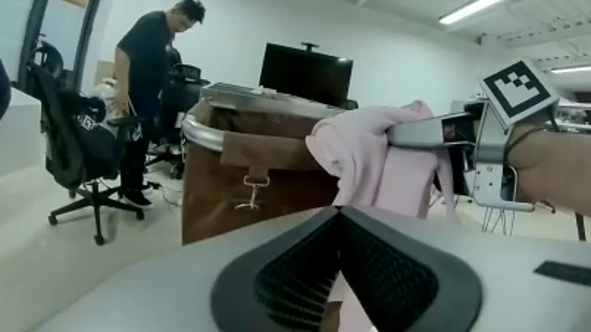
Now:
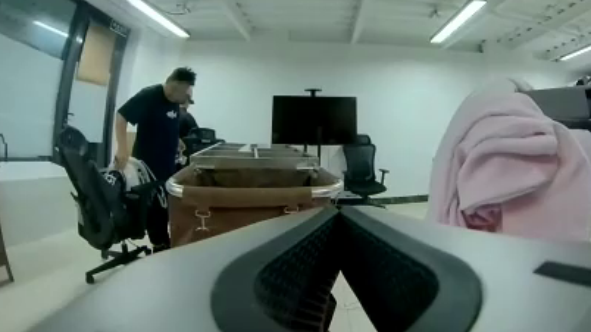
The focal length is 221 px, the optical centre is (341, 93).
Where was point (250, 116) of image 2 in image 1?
[238, 61]
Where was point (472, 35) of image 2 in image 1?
[478, 26]
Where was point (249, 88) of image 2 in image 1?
[240, 31]
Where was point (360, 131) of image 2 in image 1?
[350, 96]
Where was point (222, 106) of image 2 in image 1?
[207, 45]
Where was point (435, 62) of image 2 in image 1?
[434, 43]
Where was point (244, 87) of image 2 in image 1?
[236, 29]
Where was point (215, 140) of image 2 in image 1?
[201, 79]
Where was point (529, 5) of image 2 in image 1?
[542, 12]
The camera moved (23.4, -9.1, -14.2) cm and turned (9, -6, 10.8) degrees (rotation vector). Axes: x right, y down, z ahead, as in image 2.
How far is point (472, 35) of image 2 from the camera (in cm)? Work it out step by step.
In image 1: (478, 26)
Lens distortion: too large to triangulate
Estimated depth ~ 392.6 cm
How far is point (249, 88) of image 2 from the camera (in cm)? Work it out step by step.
In image 1: (240, 31)
Lens distortion: too large to triangulate
Estimated depth ~ 362.1 cm
